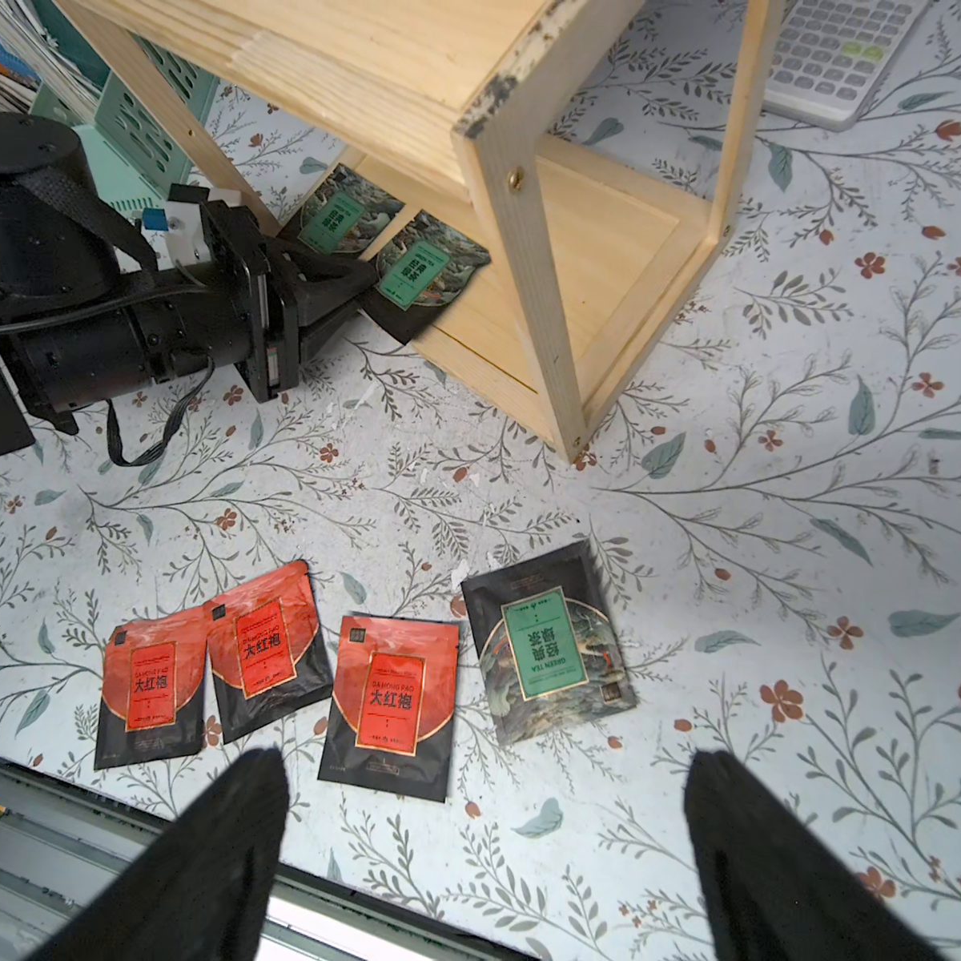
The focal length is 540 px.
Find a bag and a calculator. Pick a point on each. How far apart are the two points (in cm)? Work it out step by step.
Bag: at (394, 685), depth ≈ 32.4 cm
Calculator: at (837, 45), depth ≈ 37.1 cm
Offset across the image ≈ 49.5 cm
Depth offset = 37.1 − 32.4 = 4.7 cm
Straight-line distance = √(offset across the image² + depth offset²) = √(49.5² + 4.7²) = 49.7 cm
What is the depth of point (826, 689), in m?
0.273
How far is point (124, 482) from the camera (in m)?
0.429
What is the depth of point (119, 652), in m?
0.376
